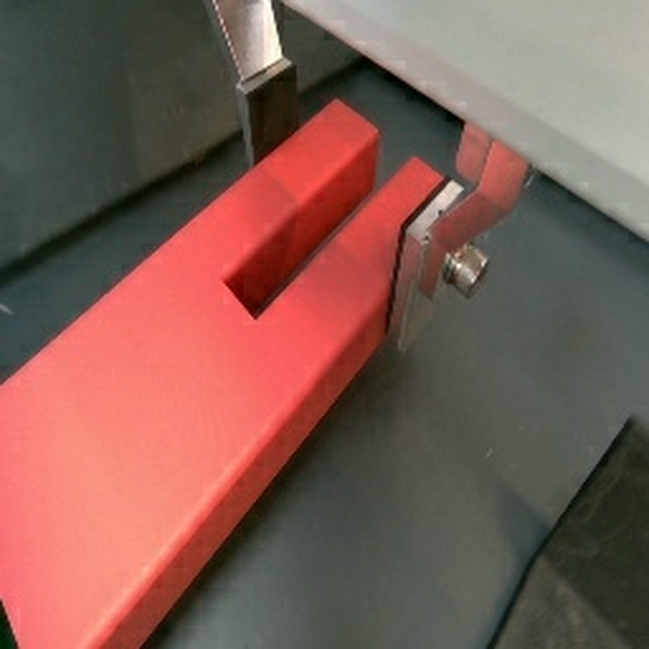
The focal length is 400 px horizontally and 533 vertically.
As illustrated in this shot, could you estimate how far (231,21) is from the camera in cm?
13.0

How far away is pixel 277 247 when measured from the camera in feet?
0.463

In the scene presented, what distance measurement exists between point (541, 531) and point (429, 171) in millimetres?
101

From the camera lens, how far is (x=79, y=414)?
10.5cm

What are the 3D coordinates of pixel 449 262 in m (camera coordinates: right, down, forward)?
(0.038, -0.013, 0.114)

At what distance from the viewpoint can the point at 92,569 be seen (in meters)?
0.090

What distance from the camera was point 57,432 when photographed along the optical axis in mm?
103

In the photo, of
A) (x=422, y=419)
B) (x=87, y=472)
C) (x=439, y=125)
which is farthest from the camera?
(x=439, y=125)

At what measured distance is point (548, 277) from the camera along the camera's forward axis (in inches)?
7.32

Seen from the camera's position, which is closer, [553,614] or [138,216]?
[553,614]

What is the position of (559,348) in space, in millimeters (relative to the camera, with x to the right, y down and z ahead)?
(102, 8, 166)

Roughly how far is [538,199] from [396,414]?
13.5cm

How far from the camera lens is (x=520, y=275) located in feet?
0.612

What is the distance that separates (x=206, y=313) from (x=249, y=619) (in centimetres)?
7.0

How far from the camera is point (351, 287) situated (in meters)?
0.124

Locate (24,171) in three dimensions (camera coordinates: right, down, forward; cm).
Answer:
(-13.1, -5.1, 17.5)

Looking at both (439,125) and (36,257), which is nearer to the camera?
(36,257)

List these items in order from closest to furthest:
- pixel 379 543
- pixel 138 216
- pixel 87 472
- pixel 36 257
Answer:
1. pixel 87 472
2. pixel 379 543
3. pixel 36 257
4. pixel 138 216

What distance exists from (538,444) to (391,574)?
2.65 inches

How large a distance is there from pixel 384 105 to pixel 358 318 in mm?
177

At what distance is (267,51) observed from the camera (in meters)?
0.141

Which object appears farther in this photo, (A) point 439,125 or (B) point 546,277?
(A) point 439,125

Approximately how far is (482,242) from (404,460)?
0.102 m
